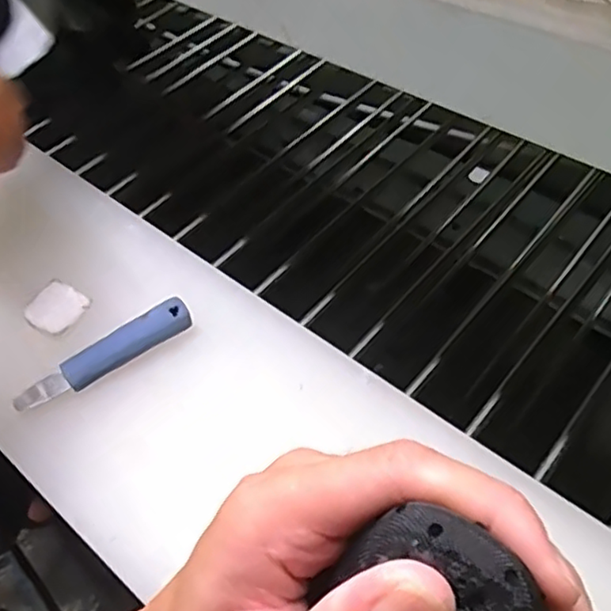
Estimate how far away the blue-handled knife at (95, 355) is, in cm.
54.2
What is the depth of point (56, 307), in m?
0.58
